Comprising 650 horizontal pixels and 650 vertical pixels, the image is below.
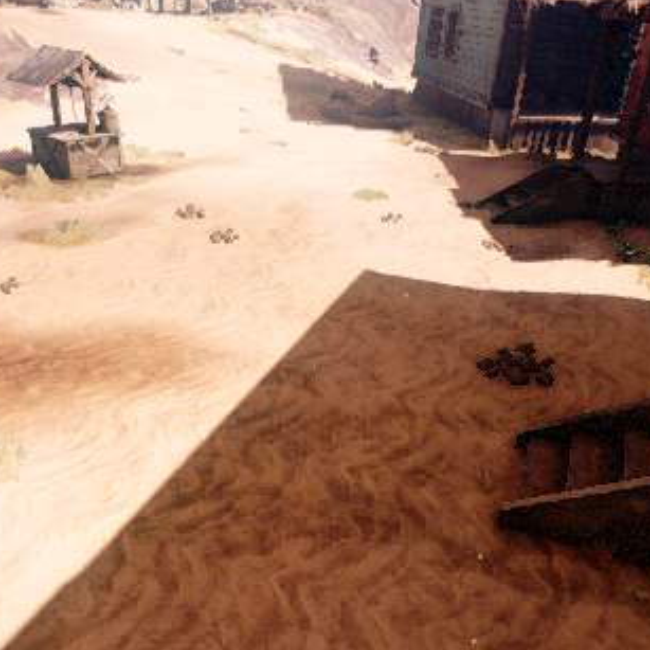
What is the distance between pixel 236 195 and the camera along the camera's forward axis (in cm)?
1330

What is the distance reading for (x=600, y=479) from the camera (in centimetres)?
530

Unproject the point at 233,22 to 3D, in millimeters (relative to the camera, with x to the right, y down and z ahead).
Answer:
(-4323, -13995, 32927)

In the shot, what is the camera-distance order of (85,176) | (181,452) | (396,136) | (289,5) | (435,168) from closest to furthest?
1. (181,452)
2. (85,176)
3. (435,168)
4. (396,136)
5. (289,5)

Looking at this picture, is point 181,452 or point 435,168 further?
point 435,168

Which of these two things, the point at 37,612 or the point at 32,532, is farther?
the point at 32,532

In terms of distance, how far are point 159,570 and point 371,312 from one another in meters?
4.89

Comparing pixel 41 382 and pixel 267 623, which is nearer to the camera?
pixel 267 623

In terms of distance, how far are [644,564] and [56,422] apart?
16.5 ft

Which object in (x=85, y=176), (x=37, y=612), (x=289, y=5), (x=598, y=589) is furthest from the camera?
(x=289, y=5)

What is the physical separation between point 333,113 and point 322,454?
1854 cm

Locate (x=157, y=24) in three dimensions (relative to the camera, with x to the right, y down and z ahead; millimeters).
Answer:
(-7546, -13298, 31396)

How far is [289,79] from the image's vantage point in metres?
26.7

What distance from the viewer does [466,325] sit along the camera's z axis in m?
8.61

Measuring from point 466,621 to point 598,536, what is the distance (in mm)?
1286

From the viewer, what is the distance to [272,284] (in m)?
9.42

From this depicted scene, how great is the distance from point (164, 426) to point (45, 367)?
1738mm

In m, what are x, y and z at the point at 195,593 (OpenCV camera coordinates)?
(-0.87, 1.81, 4.37)

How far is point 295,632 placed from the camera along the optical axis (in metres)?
4.16

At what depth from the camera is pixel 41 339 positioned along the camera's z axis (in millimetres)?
7573

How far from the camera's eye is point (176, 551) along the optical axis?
186 inches

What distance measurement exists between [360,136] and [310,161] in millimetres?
4430

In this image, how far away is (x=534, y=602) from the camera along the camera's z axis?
4511 millimetres
